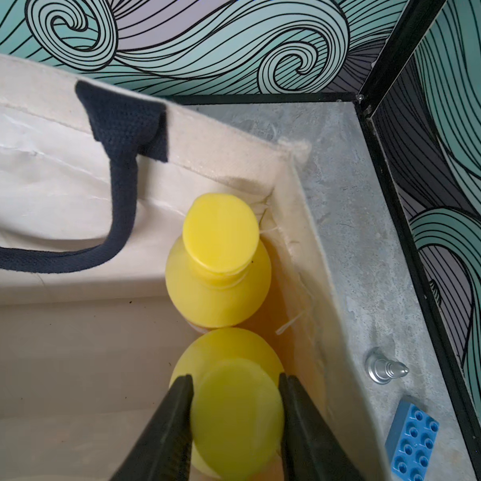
Based on the image, should the gripper go left or right to approach the cream shopping bag @ 16,336? Format: JSON
Answer: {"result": "left"}
Taking the cream shopping bag @ 16,336 as the reference, is the yellow bottle @ 219,266 closer or farther from the camera's point of view? Format: JSON
Answer: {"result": "closer"}
If the cream shopping bag @ 16,336 stays put, which way does the yellow bottle @ 219,266 go to reach it, right or left? Format: JSON
Answer: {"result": "left"}
